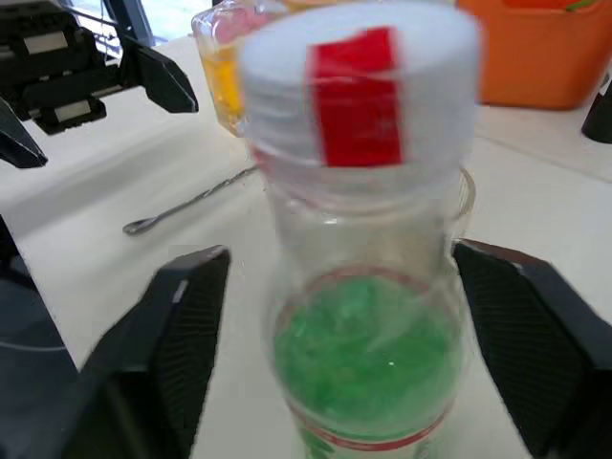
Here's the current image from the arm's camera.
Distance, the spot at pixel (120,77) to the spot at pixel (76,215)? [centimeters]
16.5 cm
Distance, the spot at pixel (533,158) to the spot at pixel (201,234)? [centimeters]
30.8 cm
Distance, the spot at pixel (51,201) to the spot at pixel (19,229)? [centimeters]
3.9 cm
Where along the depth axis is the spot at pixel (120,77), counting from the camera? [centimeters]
22.9 cm
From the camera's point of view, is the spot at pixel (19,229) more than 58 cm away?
No
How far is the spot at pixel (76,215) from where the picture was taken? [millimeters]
338 mm
